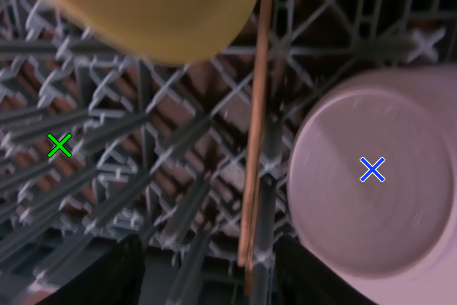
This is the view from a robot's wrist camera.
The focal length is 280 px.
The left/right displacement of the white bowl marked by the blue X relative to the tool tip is 7.4cm to the right.
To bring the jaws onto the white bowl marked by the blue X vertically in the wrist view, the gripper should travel 1.3cm up.
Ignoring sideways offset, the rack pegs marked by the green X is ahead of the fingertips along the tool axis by 15.2cm.
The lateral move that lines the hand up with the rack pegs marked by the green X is 12.9cm to the left.
